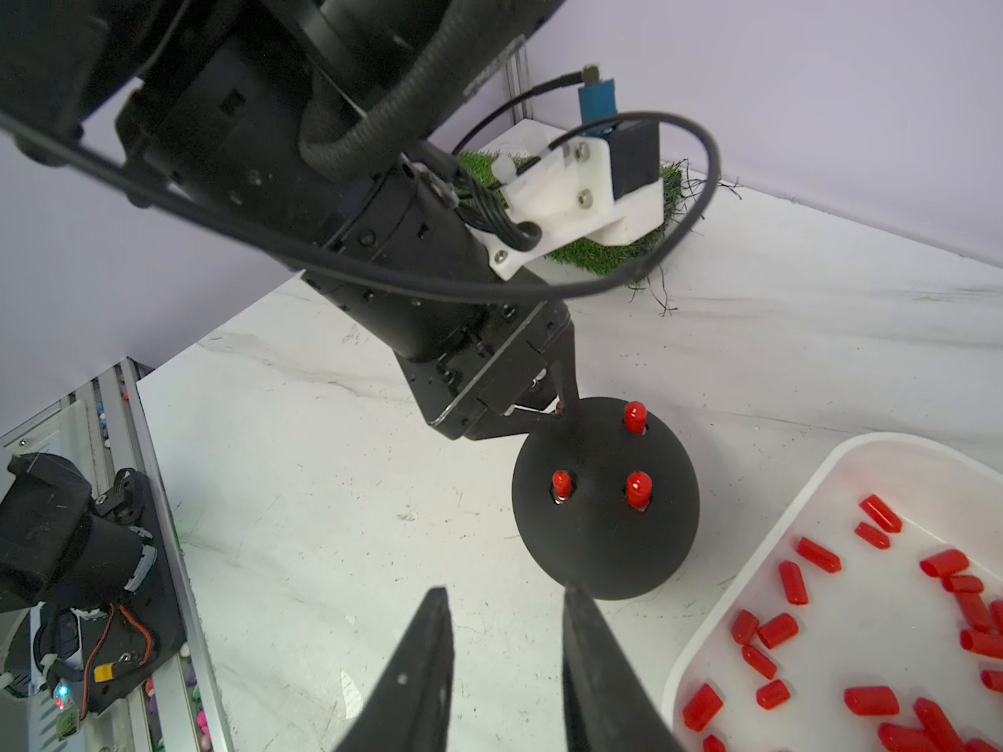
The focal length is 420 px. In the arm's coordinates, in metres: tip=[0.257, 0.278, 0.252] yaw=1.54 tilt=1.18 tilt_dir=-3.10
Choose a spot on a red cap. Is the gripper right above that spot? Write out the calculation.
Red cap: pixel (639, 484)
Going straight down, the gripper lands at: (567, 704)
Error right in the picture ≈ 0.051 m
Error up in the picture ≈ 0.074 m
Picture right, in the arm's axes = (cos(yaw), sin(yaw)) = (cos(1.54), sin(1.54)) = (0.031, 1.000)
Picture up, in the arm's axes = (-sin(yaw), cos(yaw)) = (-1.000, 0.031)
Move = error right · picture right + error up · picture up = 0.051 · (0.031, 1.000) + 0.074 · (-1.000, 0.031) = (-0.072, 0.053) m
Goal = tip + move = (0.257, 0.278) + (-0.072, 0.053) = (0.185, 0.331) m
Length of the move = √((-0.072)² + 0.053²) = 0.089 m
Lined up (within 0.02 m)? 0.089 ≥ 0.02, so no
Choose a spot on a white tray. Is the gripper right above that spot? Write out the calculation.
White tray: pixel (881, 622)
Going straight down, the gripper lands at: (567, 704)
Error right in the picture ≈ 0.195 m
Error up in the picture ≈ 0.035 m
Picture right, in the arm's axes = (cos(yaw), sin(yaw)) = (cos(1.54), sin(1.54)) = (0.031, 1.000)
Picture up, in the arm's axes = (-sin(yaw), cos(yaw)) = (-1.000, 0.031)
Move = error right · picture right + error up · picture up = 0.195 · (0.031, 1.000) + 0.035 · (-1.000, 0.031) = (-0.029, 0.196) m
Goal = tip + move = (0.257, 0.278) + (-0.029, 0.196) = (0.228, 0.474) m
Length of the move = √((-0.029)² + 0.196²) = 0.198 m
Lined up (within 0.02 m)? 0.198 ≥ 0.02, so no
